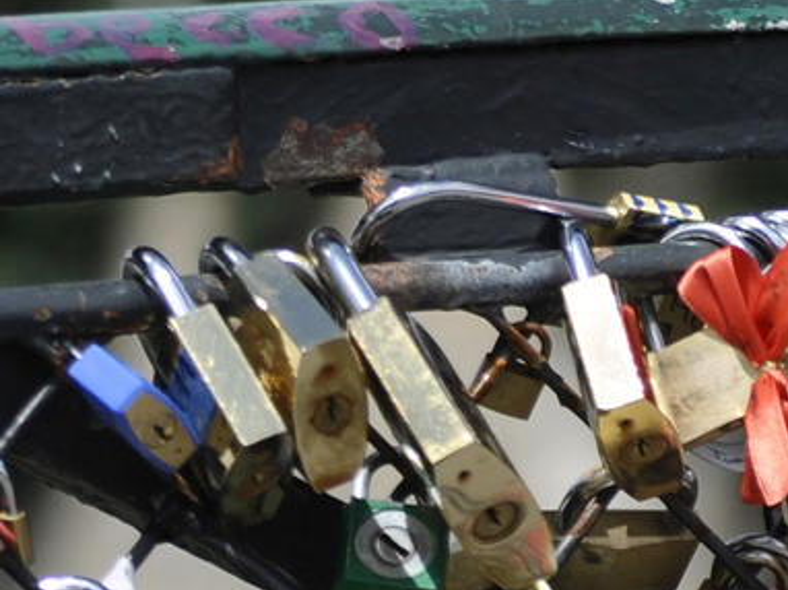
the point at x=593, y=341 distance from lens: 1.24 m
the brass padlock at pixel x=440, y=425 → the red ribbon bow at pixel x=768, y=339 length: 0.12 m
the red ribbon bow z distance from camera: 1.27 m
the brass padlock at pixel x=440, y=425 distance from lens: 1.22 m
